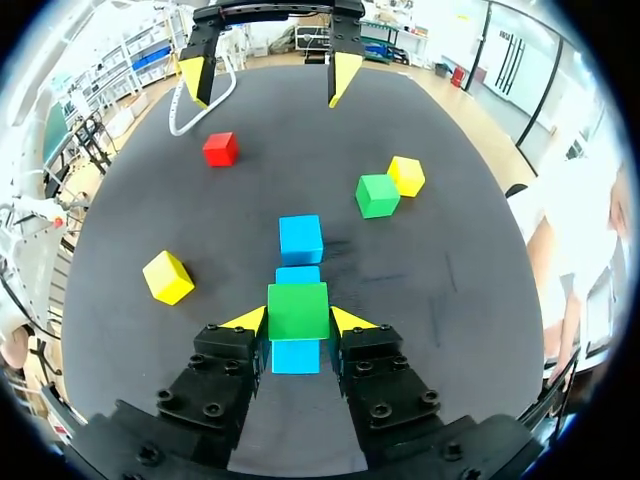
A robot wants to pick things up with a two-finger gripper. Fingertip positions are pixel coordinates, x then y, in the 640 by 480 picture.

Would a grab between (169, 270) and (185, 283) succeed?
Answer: No

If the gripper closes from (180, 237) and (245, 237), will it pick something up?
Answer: No

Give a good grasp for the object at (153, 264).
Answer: [[149, 292], [196, 260]]

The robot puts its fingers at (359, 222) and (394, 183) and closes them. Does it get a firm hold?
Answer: No

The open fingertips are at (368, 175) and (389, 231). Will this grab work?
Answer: Yes

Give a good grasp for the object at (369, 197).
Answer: [[357, 172], [395, 236]]

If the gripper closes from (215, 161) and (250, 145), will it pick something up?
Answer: No

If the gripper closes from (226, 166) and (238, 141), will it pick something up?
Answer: Yes

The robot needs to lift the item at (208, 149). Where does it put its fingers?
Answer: [[203, 162], [242, 145]]

